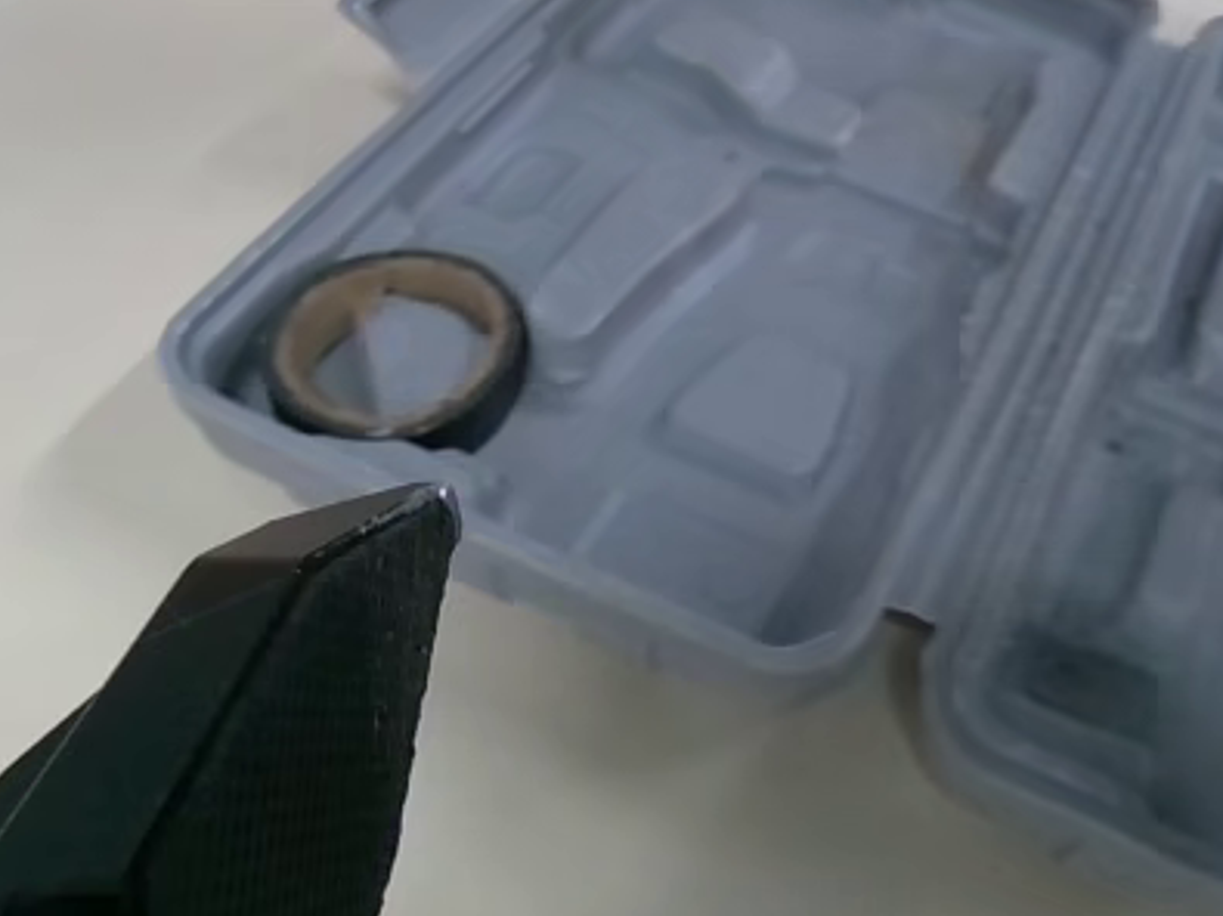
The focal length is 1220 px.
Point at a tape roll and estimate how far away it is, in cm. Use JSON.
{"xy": [441, 280], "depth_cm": 21.5}
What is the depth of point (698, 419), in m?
0.208
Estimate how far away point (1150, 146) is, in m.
0.247
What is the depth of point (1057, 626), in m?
0.184
